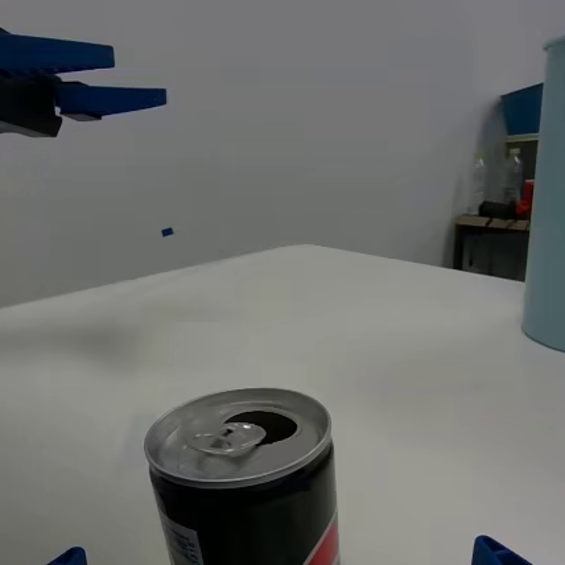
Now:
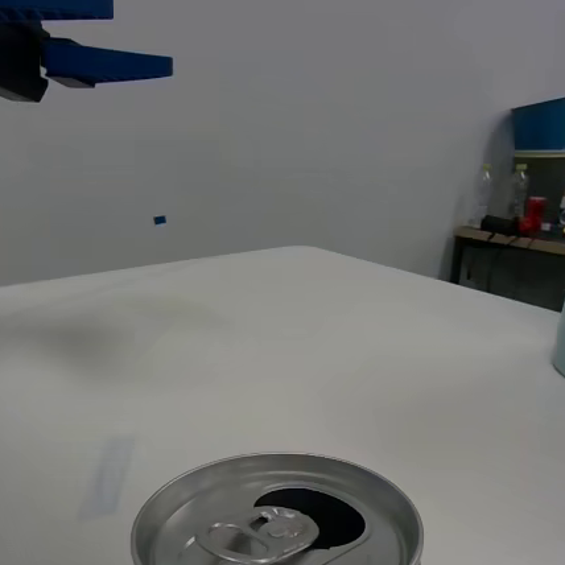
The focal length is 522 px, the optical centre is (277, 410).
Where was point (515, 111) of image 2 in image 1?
[504, 98]
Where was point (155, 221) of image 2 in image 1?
[162, 233]
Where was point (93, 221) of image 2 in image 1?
[105, 237]
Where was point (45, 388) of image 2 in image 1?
[76, 381]
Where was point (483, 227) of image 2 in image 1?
[481, 213]
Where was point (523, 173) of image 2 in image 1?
[516, 157]
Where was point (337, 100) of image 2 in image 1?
[328, 104]
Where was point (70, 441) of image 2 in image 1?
[102, 418]
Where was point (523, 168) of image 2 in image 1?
[516, 152]
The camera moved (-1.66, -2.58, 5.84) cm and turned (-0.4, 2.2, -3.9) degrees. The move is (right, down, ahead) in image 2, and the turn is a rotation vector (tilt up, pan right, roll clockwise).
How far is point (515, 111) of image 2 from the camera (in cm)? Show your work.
Match in image 1: (504, 98)
Lens distortion: too large to triangulate
Depth by eye ~ 169.3 cm
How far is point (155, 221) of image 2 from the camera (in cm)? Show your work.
Match in image 1: (162, 233)
Lens distortion: small
Corrected for the turn = (162, 233) rotated by (0.4, -2.2, 3.9) degrees = (153, 219)
Shift in x = 153 - 155 = -2 px, too small to triangulate
Depth by eye ~ 125.4 cm
